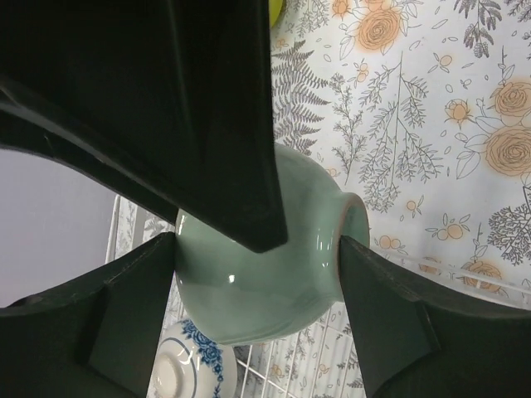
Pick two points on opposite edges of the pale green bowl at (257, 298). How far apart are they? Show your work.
True span ≈ 9.3 cm
Edges: (186, 309), (351, 193)
Span in pixels = √((351 − 186)² + (309 − 193)²) = 202 px
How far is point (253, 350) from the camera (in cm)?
41.3
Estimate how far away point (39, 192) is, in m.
0.555
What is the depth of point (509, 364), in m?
0.050
